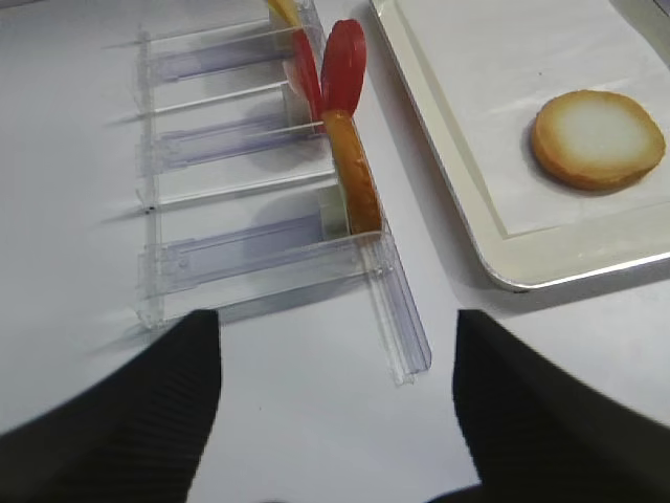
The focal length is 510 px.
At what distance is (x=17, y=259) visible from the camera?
40.4cm

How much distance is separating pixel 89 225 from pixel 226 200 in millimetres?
111

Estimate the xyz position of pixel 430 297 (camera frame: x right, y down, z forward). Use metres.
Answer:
(0.067, 0.049, 0.365)

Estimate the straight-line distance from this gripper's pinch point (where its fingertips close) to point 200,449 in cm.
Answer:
3.7

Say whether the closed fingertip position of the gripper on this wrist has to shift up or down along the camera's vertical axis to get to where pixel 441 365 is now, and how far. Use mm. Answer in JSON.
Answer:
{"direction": "down", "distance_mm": 62}

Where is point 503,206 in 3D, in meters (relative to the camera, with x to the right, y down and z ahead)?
(0.129, -0.016, 0.398)

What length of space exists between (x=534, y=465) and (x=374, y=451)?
255 millimetres

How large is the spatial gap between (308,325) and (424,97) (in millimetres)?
234

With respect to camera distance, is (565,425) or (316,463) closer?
(565,425)

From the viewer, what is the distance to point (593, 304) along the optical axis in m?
0.354

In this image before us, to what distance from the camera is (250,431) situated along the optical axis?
1.061ft

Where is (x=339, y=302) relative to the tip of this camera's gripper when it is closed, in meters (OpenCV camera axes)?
(0.002, 0.026, 0.246)

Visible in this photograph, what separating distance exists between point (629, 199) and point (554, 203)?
0.183ft

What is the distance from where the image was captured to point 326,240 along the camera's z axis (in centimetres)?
39.3

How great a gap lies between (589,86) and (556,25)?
0.282 feet

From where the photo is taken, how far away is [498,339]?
10.0 cm

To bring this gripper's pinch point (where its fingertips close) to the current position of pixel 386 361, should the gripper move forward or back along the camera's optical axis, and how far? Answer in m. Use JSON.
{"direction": "forward", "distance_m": 0.221}

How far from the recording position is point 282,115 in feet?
1.536

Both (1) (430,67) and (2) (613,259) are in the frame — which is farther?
(1) (430,67)

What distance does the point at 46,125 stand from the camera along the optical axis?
481mm

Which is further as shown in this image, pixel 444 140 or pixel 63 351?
pixel 444 140

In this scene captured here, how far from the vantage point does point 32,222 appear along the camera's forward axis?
0.422 metres

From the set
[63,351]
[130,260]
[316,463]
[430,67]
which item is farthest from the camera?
[430,67]

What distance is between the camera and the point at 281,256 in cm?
39.0

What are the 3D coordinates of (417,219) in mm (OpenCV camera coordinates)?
(63, -6, 401)

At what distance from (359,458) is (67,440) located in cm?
27.3

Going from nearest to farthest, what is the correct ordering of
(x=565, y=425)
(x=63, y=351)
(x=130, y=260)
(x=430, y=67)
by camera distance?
(x=565, y=425) < (x=63, y=351) < (x=130, y=260) < (x=430, y=67)
